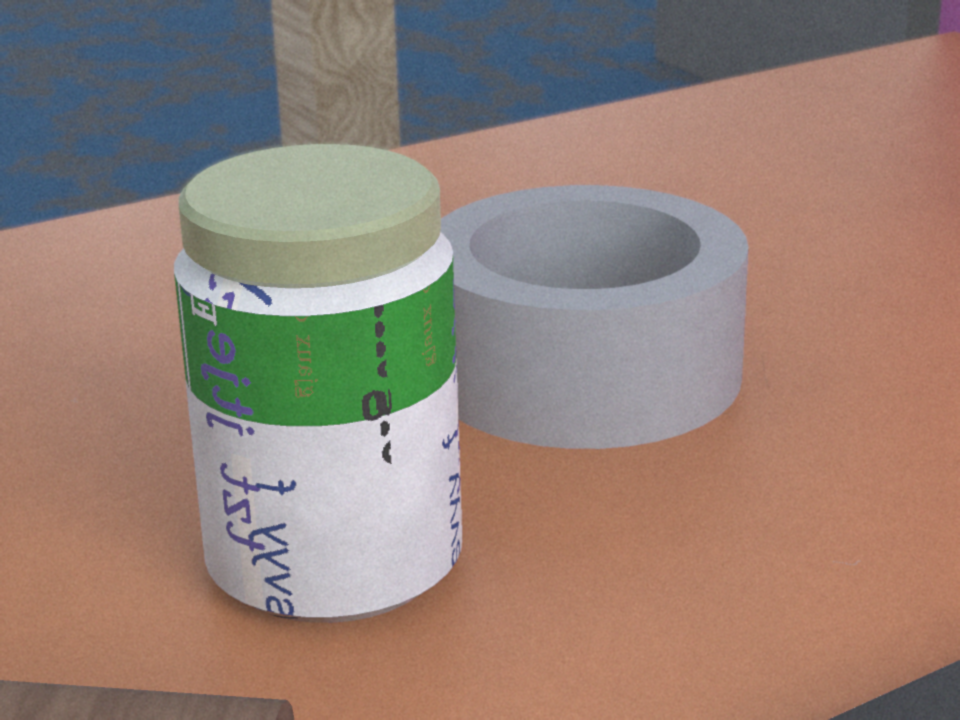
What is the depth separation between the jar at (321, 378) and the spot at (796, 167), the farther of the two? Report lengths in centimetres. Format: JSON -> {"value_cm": 34.4}
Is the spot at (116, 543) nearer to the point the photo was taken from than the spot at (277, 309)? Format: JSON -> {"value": false}
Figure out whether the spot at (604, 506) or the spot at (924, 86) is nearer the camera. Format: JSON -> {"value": "spot at (604, 506)"}
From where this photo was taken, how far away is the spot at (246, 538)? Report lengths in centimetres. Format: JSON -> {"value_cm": 46.1}
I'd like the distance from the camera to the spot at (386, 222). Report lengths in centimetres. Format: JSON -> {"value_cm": 42.8}
